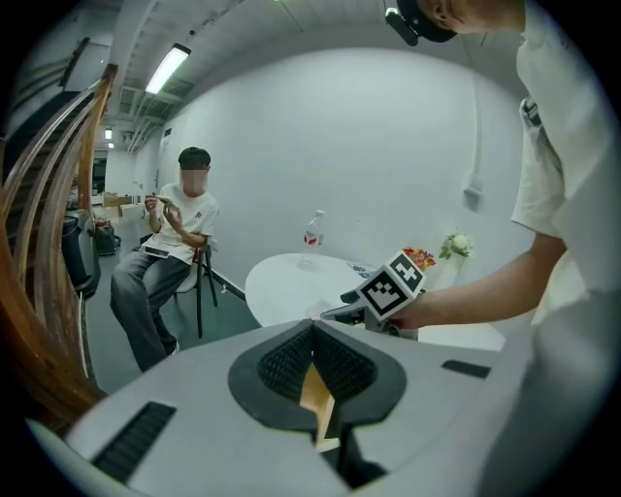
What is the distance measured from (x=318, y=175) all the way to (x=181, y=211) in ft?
2.943

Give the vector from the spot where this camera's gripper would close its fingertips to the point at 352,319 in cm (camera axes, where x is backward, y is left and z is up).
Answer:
(-14.9, -7.5, -8.6)

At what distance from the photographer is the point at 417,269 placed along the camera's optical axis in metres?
0.204

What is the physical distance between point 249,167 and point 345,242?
88.6 centimetres

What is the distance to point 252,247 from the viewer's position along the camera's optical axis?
1.103 m

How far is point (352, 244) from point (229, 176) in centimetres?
112.8

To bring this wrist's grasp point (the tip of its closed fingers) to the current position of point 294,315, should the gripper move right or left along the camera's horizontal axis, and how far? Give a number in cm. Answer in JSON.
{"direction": "left", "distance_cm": 4.4}

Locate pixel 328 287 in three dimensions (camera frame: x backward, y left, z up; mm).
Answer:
(-484, -64, -137)

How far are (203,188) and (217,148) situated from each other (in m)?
0.653

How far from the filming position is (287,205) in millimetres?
905

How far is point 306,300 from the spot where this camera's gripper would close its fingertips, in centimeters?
30.4

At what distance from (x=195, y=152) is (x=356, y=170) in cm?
93.6

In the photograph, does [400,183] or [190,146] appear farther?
[190,146]

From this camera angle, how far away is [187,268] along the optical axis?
0.752m

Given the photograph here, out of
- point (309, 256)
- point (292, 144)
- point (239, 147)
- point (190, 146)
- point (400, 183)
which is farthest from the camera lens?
point (190, 146)

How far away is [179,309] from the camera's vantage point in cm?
93.7

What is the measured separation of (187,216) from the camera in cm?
78.3

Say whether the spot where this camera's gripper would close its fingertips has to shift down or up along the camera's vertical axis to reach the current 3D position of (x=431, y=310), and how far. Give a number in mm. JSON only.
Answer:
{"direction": "down", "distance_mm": 37}

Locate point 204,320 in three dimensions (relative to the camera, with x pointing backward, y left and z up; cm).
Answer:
(-95.3, 84.5, -58.8)

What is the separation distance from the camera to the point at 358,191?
72.0 cm

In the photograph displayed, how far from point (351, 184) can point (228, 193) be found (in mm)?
1005

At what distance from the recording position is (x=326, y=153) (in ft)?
2.435

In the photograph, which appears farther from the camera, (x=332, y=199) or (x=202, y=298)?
(x=202, y=298)

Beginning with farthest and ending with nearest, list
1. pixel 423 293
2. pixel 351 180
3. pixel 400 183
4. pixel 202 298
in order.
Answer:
pixel 202 298 > pixel 351 180 > pixel 400 183 > pixel 423 293

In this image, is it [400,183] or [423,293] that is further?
[400,183]

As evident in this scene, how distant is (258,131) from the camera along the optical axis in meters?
0.890

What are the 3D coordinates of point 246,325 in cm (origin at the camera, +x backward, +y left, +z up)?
(-107.0, 51.7, -64.4)
